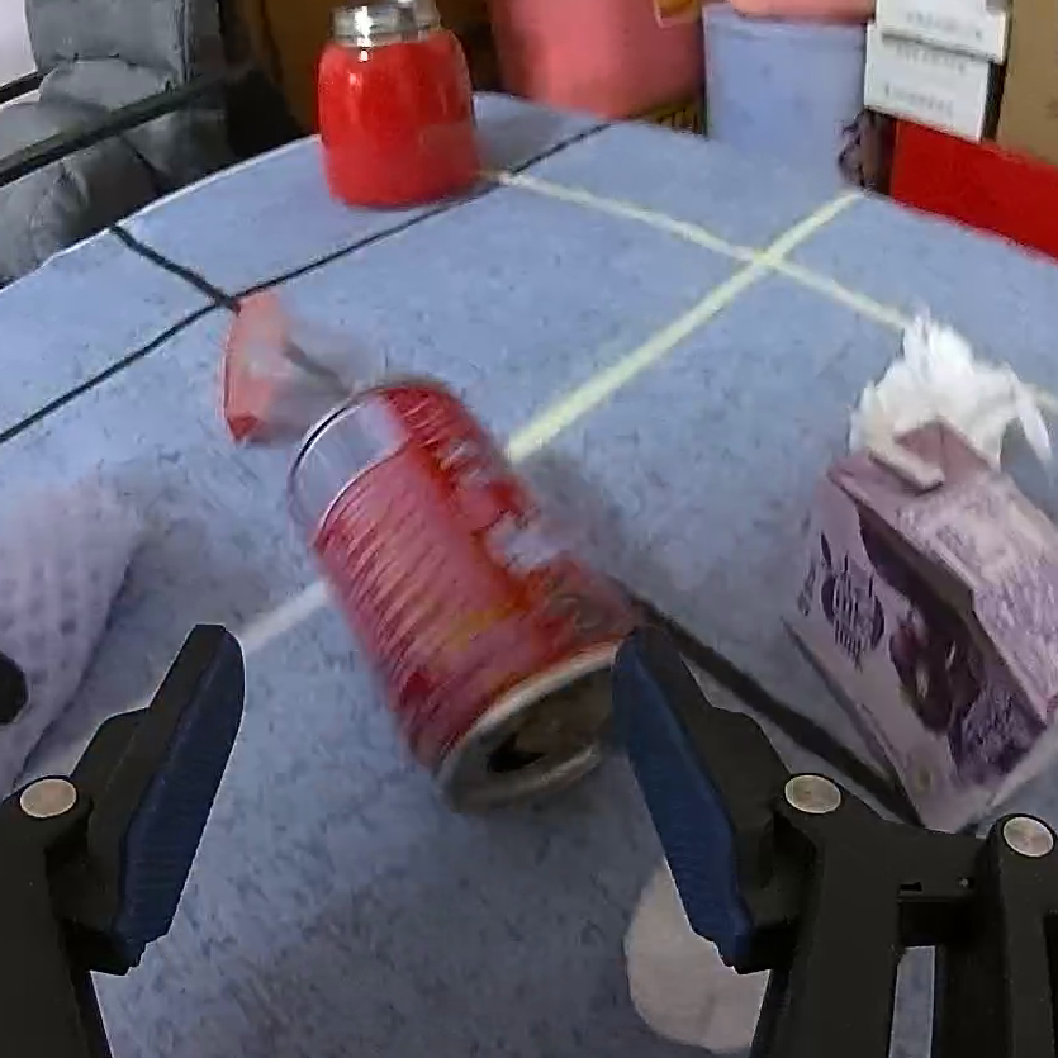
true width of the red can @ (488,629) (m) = 0.042
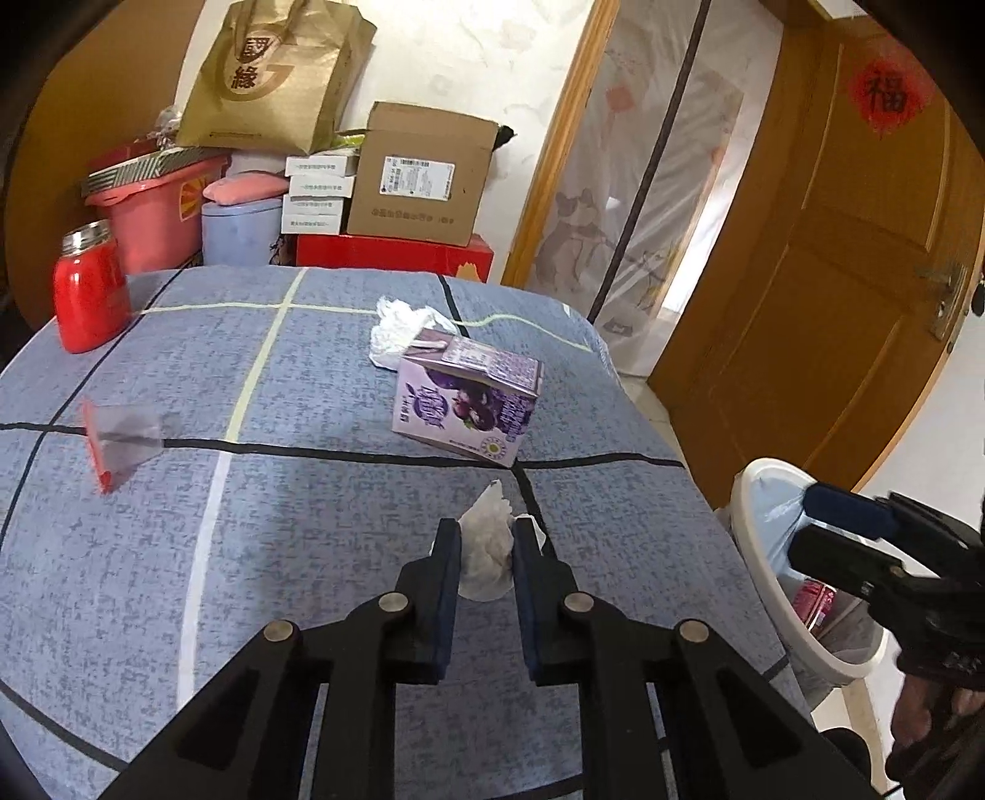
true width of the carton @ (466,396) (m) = 0.069
